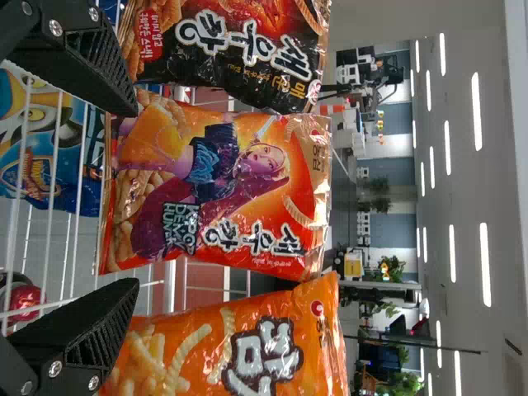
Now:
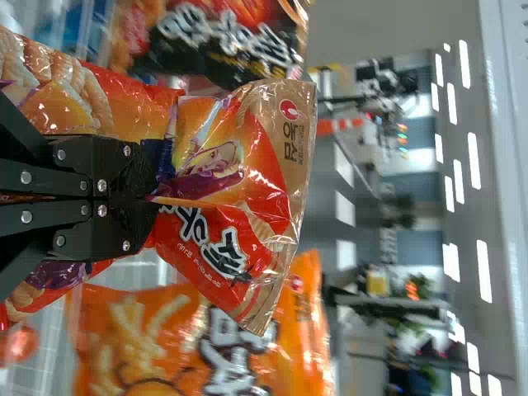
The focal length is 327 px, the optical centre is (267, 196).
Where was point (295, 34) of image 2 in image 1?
[318, 47]
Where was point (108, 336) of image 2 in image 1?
[129, 370]
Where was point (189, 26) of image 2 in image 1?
[206, 34]
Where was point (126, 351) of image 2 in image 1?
[149, 385]
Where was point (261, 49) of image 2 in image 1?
[283, 62]
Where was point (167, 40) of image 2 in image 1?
[182, 47]
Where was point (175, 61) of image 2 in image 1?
[190, 71]
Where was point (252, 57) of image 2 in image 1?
[273, 69]
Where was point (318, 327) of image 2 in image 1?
[338, 350]
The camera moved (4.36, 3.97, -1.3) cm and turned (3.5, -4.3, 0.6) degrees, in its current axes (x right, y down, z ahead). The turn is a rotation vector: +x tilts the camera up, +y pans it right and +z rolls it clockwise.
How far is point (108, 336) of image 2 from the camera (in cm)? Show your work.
Same point in image 1: (129, 370)
Lens distortion: small
Without the rotation = (129, 370) rotated by (-3.5, 4.3, -0.6) degrees = (155, 392)
Parallax in y = 392 - 336 = 56 px
Pixels from centre = 392 - 196 = 196 px
Depth = (focal length * move down - pixels from centre * move ahead) / parallax = (327 * 3.97 - 196 * (-1.3)) / 56 = (1298.19 - (-254.8)) / 56 = 1552.99 / 56 = 27.7 cm
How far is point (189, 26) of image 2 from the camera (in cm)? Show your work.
Same point in image 1: (206, 34)
Lens distortion: small
Without the rotation = (206, 34) rotated by (-3.5, 4.3, -0.6) degrees = (231, 60)
Parallax in x = 231 - 189 = 42 px
Pixels from centre = 231 - 267 = -36 px
Depth = (focal length * move right - pixels from centre * move ahead) / parallax = (327 * 4.36 - (-36) * (-1.3)) / 42 = (1425.72 - 46.8) / 42 = 1378.92 / 42 = 32.8 cm
